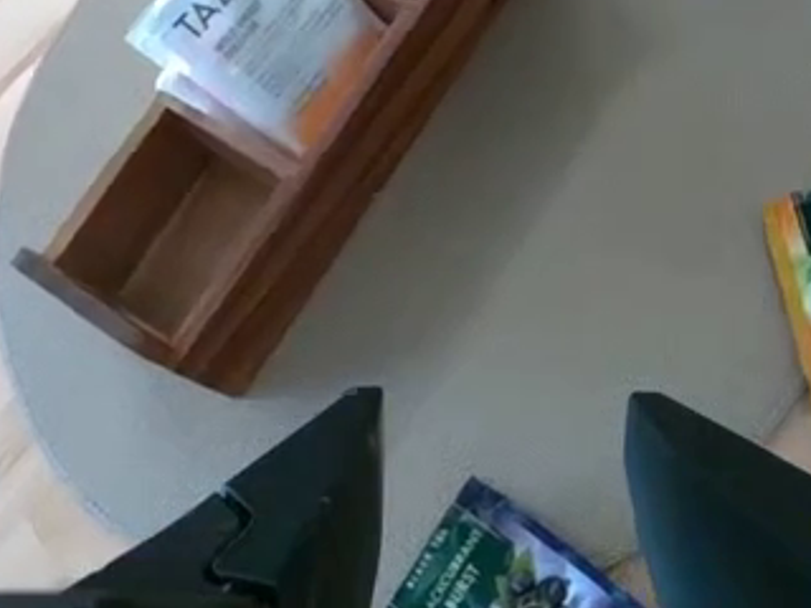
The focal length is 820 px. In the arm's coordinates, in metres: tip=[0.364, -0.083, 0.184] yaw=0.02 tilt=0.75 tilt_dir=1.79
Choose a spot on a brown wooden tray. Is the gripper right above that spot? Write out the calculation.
Brown wooden tray: pixel (262, 234)
Where the gripper would land: (572, 546)
Offset right in the image: about -0.100 m
Offset up in the image: about 0.104 m
Image right, in the arm's axes = (cos(yaw), sin(yaw)) = (cos(0.02), sin(0.02)) = (1.000, 0.020)
Image up, in the arm's axes = (-sin(yaw), cos(yaw)) = (-0.020, 1.000)
Move = offset right * image right + offset up * image up = -0.100 * (1.000, 0.020) + 0.104 * (-0.020, 1.000) = (-0.102, 0.102) m
Target = tip + move = (0.364, -0.083) + (-0.102, 0.102) = (0.262, 0.019) m
Distance to move = sqrt((-0.102)^2 + 0.102^2) = 0.144 m
Lined up (within 0.02 m)? 0.144 >= 0.02, so no
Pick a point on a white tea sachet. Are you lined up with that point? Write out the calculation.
White tea sachet: pixel (244, 26)
Where the gripper would land: (572, 546)
Offset right in the image: about -0.106 m
Offset up in the image: about 0.181 m
Image right, in the arm's axes = (cos(yaw), sin(yaw)) = (cos(0.02), sin(0.02)) = (1.000, 0.020)
Image up, in the arm's axes = (-sin(yaw), cos(yaw)) = (-0.020, 1.000)
Move = offset right * image right + offset up * image up = -0.106 * (1.000, 0.020) + 0.181 * (-0.020, 1.000) = (-0.110, 0.179) m
Target = tip + move = (0.364, -0.083) + (-0.110, 0.179) = (0.254, 0.096) m
Distance to move = sqrt((-0.110)^2 + 0.179^2) = 0.210 m
Lined up (within 0.02 m)? 0.210 >= 0.02, so no
